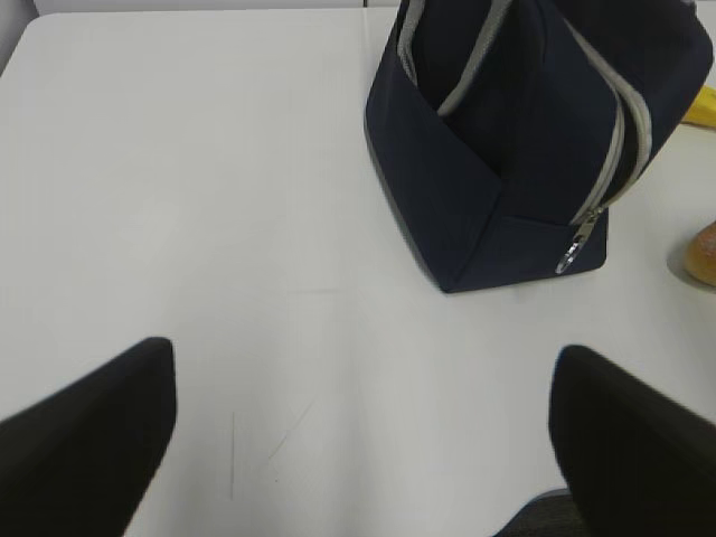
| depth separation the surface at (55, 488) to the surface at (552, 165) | 262 mm |
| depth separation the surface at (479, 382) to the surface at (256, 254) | 69 mm |
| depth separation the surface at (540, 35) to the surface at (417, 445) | 50 mm |
